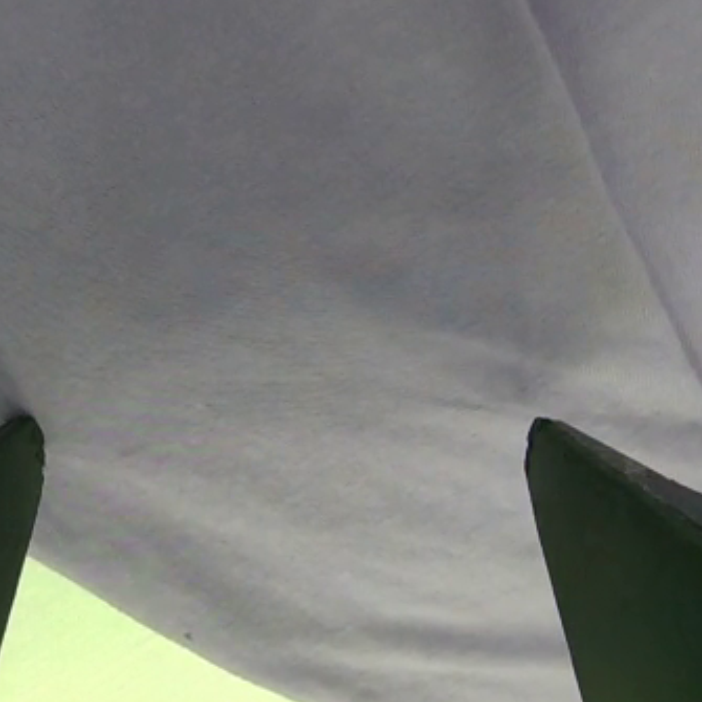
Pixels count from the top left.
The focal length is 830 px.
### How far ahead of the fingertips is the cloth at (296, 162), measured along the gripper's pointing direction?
2.0 cm.

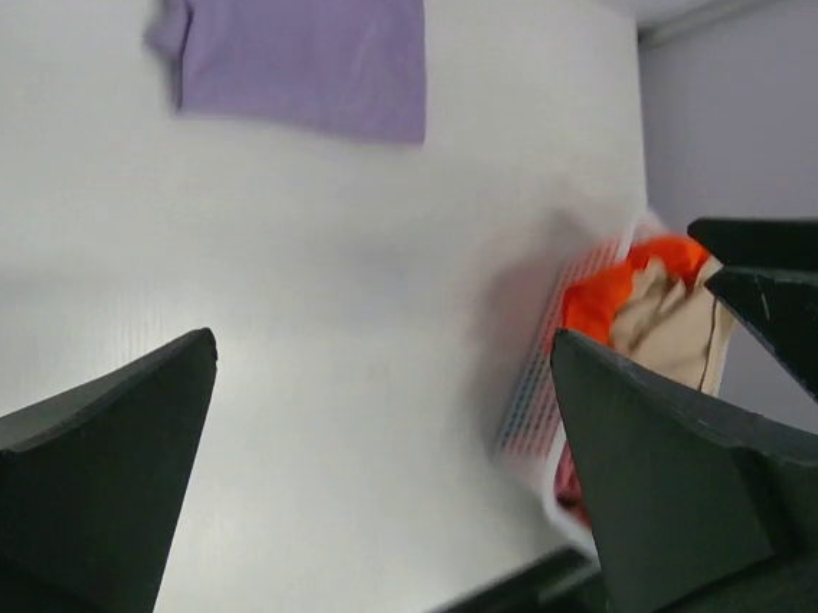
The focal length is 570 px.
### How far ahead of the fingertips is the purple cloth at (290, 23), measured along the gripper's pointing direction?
37.5 cm.

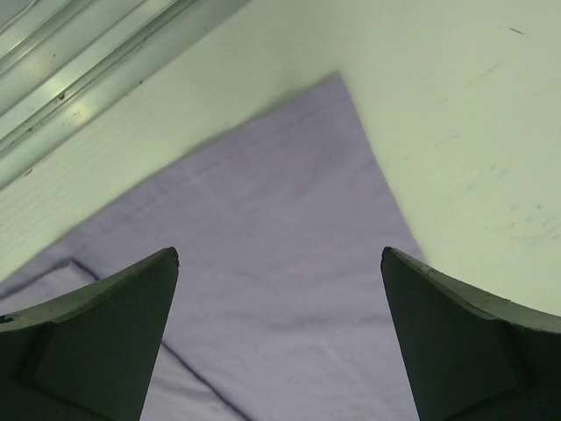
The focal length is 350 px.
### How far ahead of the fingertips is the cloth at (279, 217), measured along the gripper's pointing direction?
7.8 cm.

